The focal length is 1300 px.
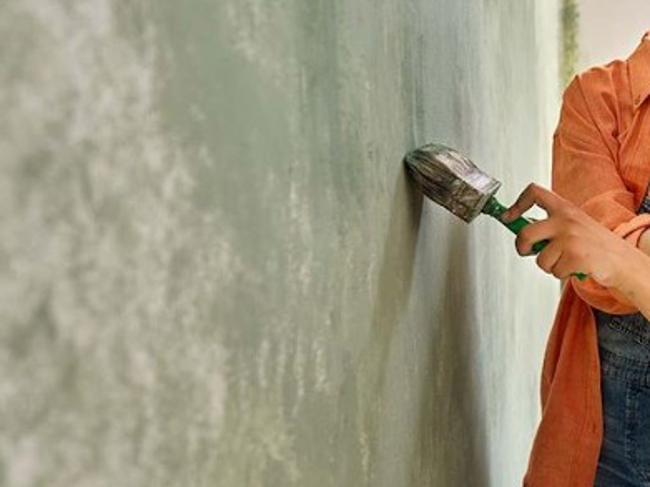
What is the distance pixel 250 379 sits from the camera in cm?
69

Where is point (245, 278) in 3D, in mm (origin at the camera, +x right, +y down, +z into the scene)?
(-43, 19, 685)

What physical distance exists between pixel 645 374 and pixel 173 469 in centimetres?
117

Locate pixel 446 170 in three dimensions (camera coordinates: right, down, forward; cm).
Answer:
(10, -6, 114)

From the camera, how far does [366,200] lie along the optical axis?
99 cm

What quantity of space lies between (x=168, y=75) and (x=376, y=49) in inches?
17.9

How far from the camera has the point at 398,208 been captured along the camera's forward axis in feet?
3.64

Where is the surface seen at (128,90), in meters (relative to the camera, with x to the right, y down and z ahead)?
(-0.08, -0.06, 0.54)

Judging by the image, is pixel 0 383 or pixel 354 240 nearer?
pixel 0 383

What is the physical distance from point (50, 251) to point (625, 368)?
1.30 m

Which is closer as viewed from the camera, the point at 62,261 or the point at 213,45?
the point at 62,261

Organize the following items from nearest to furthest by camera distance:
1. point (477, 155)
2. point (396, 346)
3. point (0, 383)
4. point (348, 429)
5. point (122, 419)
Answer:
point (0, 383) → point (122, 419) → point (348, 429) → point (396, 346) → point (477, 155)

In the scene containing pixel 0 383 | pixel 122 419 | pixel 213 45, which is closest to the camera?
pixel 0 383

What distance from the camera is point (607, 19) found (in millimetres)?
3573

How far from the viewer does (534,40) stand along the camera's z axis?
99.6 inches

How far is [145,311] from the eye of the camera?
21.7 inches

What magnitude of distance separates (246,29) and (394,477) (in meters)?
0.50

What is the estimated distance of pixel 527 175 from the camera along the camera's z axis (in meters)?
2.32

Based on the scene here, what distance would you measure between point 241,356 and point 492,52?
3.81 feet

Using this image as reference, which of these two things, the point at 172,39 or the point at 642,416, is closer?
the point at 172,39

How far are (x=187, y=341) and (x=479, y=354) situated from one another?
1004 mm

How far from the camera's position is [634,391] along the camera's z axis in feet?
5.46

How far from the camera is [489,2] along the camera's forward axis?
5.72ft
